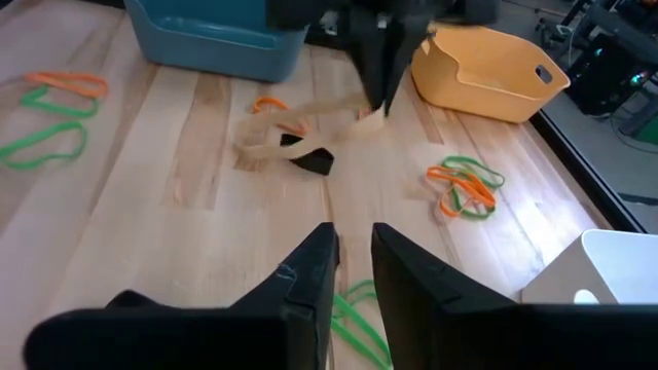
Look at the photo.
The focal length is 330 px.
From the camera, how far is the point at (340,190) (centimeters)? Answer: 32.7
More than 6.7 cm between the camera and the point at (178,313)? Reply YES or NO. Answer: NO
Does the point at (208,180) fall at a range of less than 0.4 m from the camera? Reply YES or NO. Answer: YES
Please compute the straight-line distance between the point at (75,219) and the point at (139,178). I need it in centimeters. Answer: 5.5
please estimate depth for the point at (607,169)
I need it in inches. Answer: 85.5
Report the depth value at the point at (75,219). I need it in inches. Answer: 9.6
